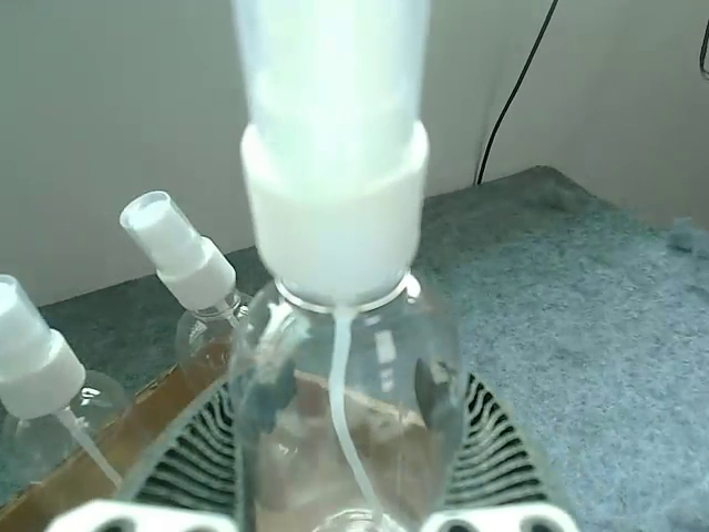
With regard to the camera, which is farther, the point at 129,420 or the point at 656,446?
the point at 656,446

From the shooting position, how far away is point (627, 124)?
524mm

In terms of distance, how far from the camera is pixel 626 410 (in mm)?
262

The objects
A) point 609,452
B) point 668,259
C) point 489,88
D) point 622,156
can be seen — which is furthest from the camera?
point 622,156

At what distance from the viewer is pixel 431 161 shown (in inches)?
17.44

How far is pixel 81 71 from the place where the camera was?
0.975 ft

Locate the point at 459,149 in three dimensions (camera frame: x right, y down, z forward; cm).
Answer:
(8.2, -10.5, 44.8)

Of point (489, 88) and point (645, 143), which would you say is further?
point (645, 143)

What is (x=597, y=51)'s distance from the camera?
17.92 inches

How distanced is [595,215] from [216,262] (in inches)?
13.78

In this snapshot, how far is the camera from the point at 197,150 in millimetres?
351

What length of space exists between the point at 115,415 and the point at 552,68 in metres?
0.43

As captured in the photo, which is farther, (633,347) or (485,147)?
(485,147)

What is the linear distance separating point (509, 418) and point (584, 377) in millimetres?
209

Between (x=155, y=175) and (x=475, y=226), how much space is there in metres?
0.25

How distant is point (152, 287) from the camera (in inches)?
14.54

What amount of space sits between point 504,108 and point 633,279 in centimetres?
18.3

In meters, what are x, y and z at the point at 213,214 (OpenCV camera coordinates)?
(-0.118, -0.040, 0.381)

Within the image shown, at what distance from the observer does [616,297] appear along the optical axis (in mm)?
336

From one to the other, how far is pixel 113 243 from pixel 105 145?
7.2 centimetres

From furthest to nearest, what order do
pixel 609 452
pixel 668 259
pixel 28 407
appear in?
1. pixel 668 259
2. pixel 609 452
3. pixel 28 407

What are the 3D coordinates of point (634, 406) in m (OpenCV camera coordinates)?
(0.140, 0.073, 0.264)

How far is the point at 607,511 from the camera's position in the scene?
0.22m
